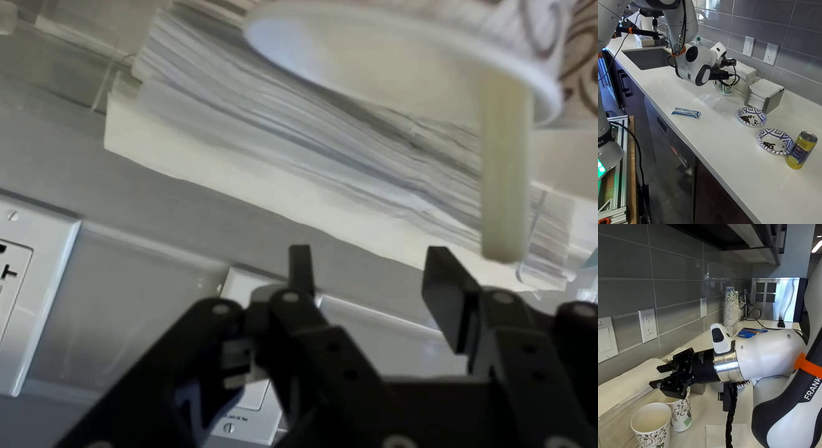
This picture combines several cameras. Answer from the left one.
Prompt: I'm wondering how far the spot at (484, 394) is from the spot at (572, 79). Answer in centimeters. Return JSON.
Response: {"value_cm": 9.9}

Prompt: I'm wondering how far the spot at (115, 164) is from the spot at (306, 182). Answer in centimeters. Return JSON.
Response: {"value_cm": 14.5}

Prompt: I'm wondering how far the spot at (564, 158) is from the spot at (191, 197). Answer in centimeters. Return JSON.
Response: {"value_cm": 20.5}

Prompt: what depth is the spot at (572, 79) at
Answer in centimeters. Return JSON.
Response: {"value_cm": 13.7}

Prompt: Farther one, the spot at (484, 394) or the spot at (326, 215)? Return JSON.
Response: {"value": "spot at (326, 215)"}

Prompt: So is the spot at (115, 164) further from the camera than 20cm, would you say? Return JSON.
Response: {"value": true}

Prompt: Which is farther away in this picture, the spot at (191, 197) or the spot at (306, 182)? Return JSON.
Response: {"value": "spot at (191, 197)"}

